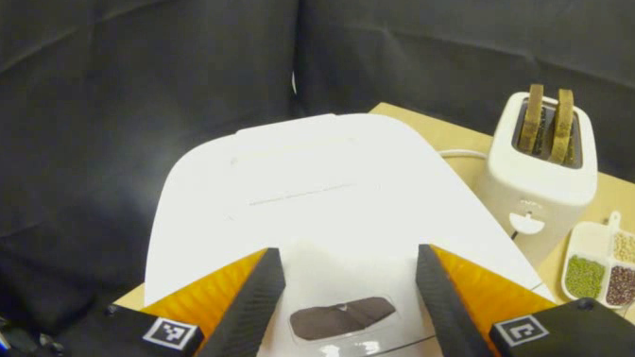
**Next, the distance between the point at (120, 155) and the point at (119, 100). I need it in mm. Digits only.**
152

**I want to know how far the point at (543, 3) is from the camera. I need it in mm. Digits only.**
357

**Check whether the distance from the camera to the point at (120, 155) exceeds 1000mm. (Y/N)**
N

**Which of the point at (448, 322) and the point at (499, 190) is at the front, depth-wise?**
point at (448, 322)

